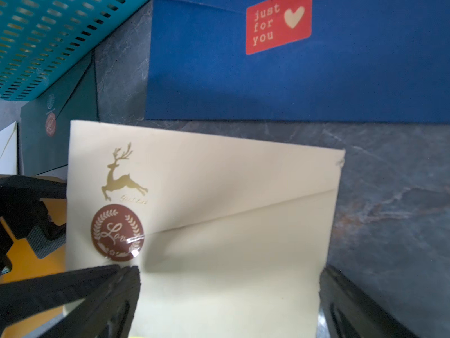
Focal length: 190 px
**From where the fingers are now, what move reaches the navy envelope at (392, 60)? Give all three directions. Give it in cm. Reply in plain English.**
Travel 7.2 cm to the right, 9.0 cm up and 3.3 cm forward.

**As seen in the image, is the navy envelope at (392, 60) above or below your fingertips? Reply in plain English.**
In the image, the navy envelope at (392, 60) is above the fingertips.

